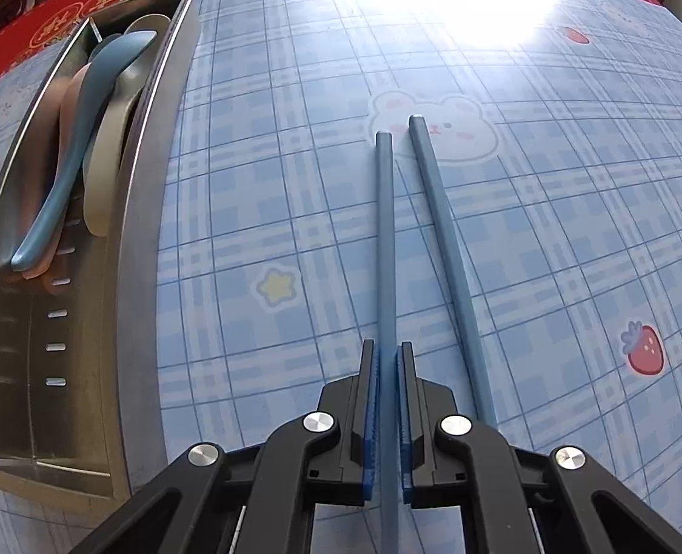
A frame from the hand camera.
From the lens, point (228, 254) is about 15 centimetres away.
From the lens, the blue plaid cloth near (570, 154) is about 16 centimetres away.
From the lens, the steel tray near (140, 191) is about 13 centimetres away.
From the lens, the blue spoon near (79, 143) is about 15 centimetres away.
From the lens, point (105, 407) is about 9 centimetres away.
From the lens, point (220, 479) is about 7 centimetres away.
